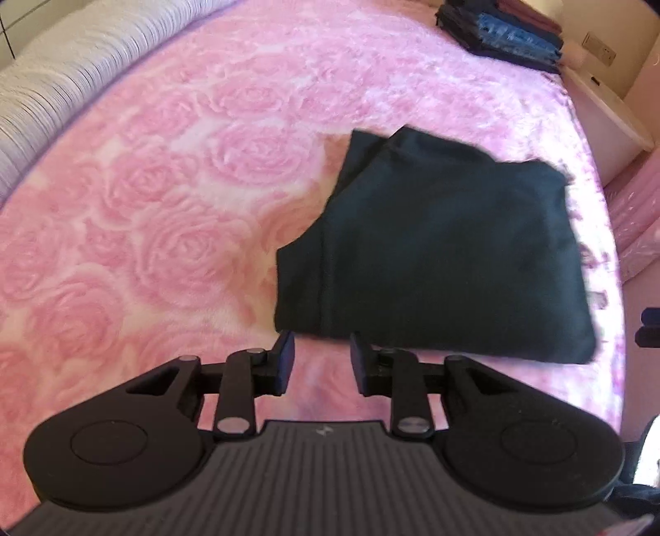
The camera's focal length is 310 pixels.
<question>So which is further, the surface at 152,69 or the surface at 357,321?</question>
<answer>Between the surface at 152,69 and the surface at 357,321, the greater distance from the camera belongs to the surface at 152,69.</answer>
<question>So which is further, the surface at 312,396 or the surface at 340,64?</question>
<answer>Between the surface at 312,396 and the surface at 340,64, the greater distance from the camera belongs to the surface at 340,64.</answer>
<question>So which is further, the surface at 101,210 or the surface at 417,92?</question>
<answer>Between the surface at 101,210 and the surface at 417,92, the greater distance from the camera belongs to the surface at 417,92.</answer>
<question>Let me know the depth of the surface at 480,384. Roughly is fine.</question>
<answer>The range from the camera to the surface at 480,384 is 8cm.</answer>
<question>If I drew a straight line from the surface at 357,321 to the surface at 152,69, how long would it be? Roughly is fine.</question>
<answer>The distance from the surface at 357,321 to the surface at 152,69 is 55cm.</answer>
